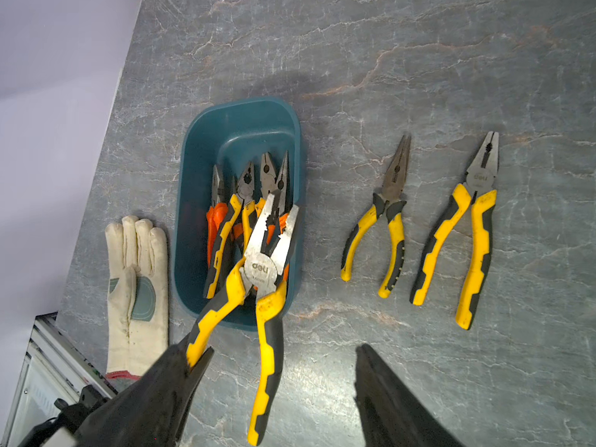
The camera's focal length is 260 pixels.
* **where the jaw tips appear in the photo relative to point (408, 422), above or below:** Above
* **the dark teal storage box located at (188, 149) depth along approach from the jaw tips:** 27.9cm
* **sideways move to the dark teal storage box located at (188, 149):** Left: 10.5cm
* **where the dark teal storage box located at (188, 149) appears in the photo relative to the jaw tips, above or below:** Above
